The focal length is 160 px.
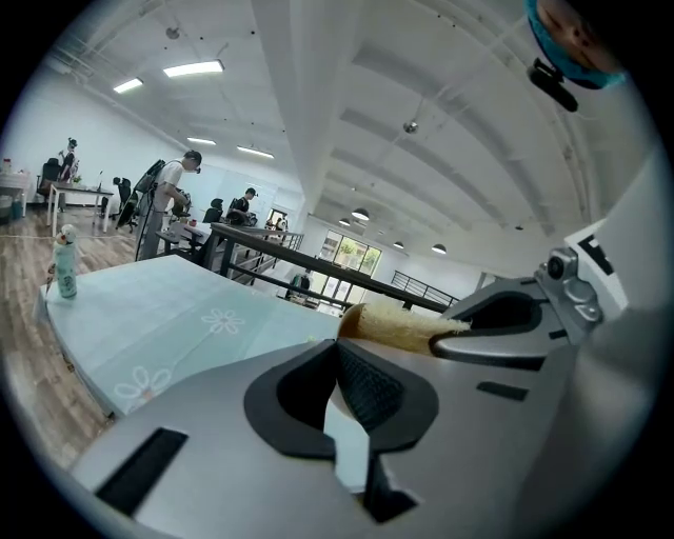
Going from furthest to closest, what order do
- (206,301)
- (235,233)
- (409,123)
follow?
(409,123)
(235,233)
(206,301)

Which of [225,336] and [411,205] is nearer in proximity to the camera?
[225,336]

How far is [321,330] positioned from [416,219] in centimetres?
621.3

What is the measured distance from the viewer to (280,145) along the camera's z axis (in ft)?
12.706

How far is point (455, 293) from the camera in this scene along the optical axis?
15.607 feet

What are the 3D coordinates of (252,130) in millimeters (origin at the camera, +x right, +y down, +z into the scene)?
(-2306, -3736, 3358)

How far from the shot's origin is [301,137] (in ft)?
5.603

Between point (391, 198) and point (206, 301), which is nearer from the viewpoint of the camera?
point (206, 301)

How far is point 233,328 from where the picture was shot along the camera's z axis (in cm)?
48.9

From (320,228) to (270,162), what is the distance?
3.332 m

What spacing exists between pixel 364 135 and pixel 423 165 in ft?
5.004

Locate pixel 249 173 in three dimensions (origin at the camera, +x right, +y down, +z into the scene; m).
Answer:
(-2.792, -2.944, 4.411)

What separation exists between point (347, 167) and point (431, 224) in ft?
12.902

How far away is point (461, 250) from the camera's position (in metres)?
4.773

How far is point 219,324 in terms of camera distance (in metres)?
0.472

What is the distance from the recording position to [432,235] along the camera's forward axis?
234.58 inches

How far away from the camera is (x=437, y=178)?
3264mm

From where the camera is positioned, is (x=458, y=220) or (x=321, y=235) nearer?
(x=458, y=220)

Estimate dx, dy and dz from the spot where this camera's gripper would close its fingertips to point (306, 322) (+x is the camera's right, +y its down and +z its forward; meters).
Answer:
(-0.144, 0.238, 0.632)

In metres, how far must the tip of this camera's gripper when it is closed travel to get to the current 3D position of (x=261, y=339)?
0.529

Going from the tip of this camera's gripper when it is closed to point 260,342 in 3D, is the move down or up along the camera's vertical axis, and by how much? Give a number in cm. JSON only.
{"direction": "down", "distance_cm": 22.3}

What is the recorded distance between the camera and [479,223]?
401.6 centimetres

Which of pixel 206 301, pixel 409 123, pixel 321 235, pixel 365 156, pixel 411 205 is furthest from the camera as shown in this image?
pixel 321 235

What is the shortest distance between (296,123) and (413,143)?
8.603 feet

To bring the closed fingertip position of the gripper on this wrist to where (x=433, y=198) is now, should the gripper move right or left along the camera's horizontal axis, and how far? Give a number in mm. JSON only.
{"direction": "right", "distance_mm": 2959}

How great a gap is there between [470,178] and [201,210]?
7.453m

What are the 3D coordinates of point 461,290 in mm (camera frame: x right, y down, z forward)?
(4361, 925, 4566)
